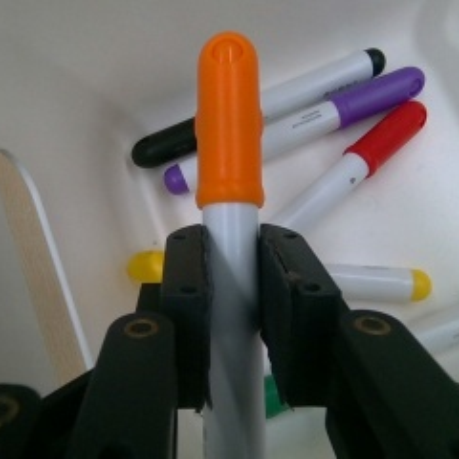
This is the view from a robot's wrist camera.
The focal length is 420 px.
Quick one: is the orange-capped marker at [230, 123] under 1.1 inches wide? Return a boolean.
true
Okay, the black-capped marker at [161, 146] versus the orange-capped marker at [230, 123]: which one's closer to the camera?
the orange-capped marker
